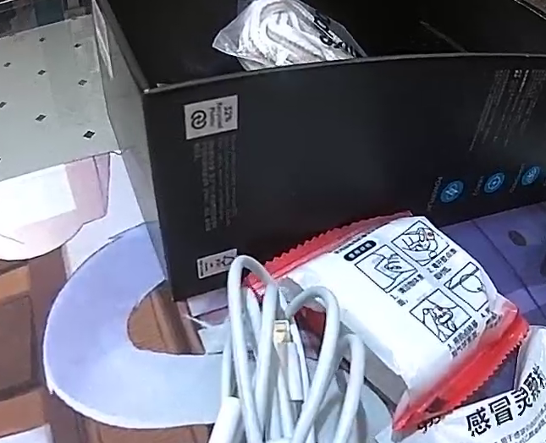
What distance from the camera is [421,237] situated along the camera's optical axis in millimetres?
153

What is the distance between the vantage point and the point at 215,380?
141 millimetres

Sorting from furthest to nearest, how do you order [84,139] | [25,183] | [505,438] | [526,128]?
[84,139] > [25,183] > [526,128] > [505,438]

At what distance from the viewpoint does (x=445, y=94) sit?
14.4 cm

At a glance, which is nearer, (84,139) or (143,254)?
(143,254)

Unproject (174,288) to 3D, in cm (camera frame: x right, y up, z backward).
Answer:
(-3.0, -2.0, -15.5)

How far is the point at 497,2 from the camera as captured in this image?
0.213 meters

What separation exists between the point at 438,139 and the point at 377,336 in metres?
0.068

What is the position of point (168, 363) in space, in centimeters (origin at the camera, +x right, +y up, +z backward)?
(-3.0, -4.0, -14.4)

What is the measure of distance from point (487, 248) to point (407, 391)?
89mm

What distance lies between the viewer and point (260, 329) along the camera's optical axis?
4.91 inches

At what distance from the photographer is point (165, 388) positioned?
138 millimetres

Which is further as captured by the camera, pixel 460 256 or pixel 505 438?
pixel 460 256

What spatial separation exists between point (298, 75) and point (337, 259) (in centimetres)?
5.2

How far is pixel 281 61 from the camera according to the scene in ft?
0.578

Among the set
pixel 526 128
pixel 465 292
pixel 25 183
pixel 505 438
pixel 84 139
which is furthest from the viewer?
pixel 84 139

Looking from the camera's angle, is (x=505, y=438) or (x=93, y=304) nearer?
(x=505, y=438)

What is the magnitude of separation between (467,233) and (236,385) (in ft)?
0.377

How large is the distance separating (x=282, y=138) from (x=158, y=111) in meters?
0.034

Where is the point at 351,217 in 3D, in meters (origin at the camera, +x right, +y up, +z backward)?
(0.025, 0.002, -0.166)

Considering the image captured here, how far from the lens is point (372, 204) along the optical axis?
0.166 metres

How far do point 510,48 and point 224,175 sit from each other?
0.162 m

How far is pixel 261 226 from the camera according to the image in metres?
0.152
